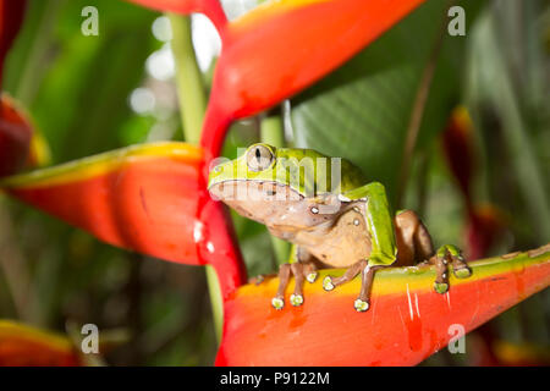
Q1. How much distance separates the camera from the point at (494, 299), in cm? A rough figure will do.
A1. Maybe 29 cm.

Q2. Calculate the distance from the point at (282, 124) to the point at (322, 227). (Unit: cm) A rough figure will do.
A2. Close to 5 cm.

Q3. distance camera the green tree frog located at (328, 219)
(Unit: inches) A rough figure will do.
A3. That's 14 in.

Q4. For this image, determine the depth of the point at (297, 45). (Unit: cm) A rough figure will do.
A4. I'd say 31 cm.

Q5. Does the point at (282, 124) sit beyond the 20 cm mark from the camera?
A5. Yes

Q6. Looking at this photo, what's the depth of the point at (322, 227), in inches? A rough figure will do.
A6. About 14 in.

